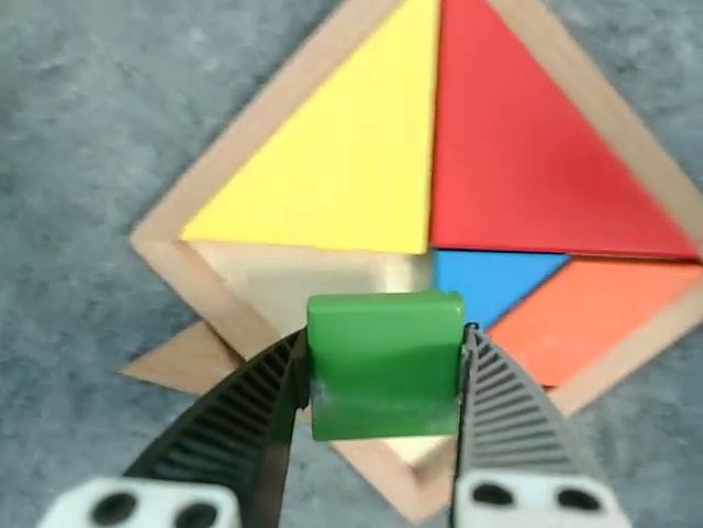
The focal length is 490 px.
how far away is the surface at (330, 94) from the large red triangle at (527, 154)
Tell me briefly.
Straight line: 2.1 in.
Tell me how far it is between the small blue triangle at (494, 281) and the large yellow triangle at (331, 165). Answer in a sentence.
It comes to 2.1 in.
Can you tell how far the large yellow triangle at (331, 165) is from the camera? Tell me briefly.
5.2 in, roughly.
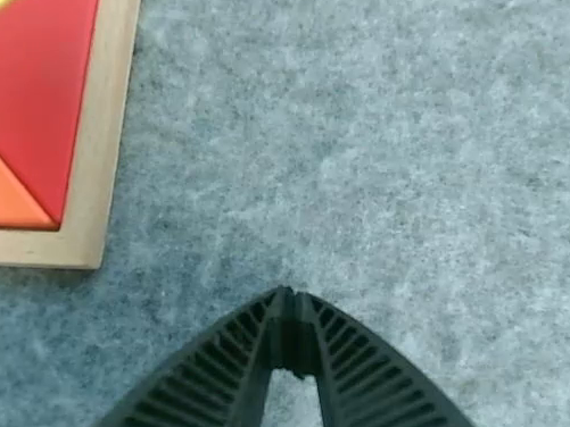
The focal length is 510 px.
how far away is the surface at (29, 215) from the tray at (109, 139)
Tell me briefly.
Straight line: 1.2 in.
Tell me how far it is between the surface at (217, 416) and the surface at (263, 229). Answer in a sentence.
It comes to 2.9 in.
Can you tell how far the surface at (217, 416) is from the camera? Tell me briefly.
3.5 in, roughly.
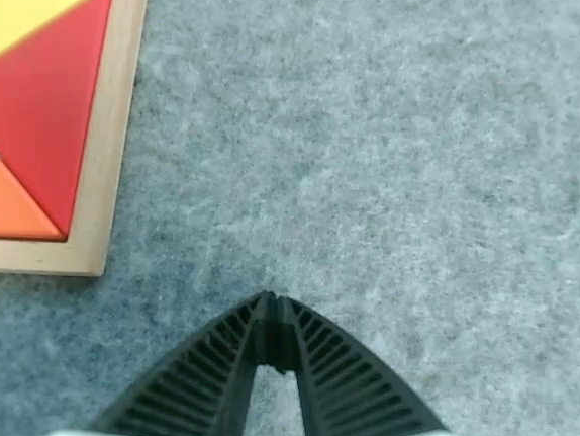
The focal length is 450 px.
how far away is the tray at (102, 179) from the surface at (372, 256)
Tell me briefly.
Straight line: 3.7 in.
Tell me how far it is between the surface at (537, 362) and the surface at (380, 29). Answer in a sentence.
It comes to 5.2 in.
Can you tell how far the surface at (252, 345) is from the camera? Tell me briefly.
4.3 in, roughly.
